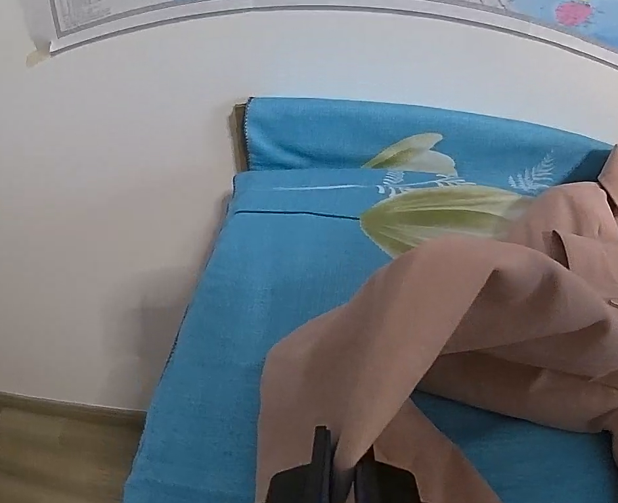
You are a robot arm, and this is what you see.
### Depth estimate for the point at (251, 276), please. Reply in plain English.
It's roughly 22.4 cm from the lens.

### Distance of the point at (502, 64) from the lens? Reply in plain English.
I'd estimate 29.8 cm.

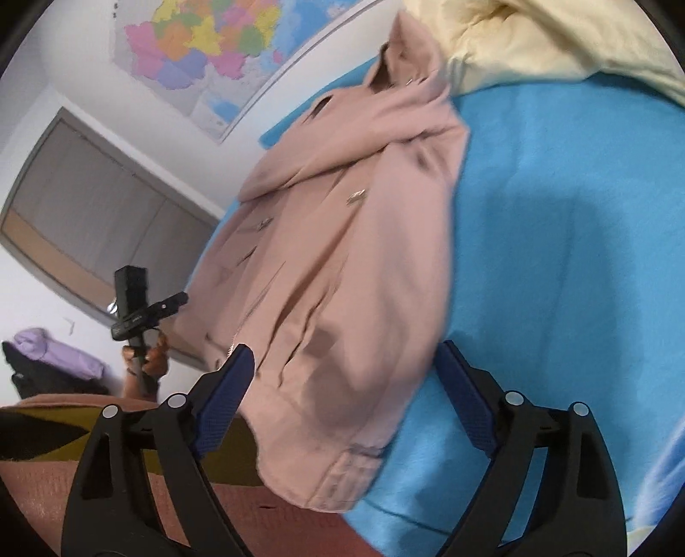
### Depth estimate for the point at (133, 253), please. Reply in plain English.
It's roughly 103.9 cm from the lens.

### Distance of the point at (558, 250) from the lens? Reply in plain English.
I'd estimate 9.3 cm.

